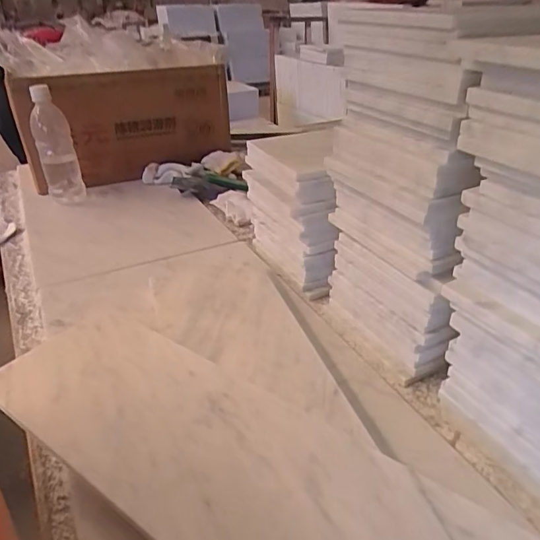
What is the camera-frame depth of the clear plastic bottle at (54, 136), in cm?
87.0
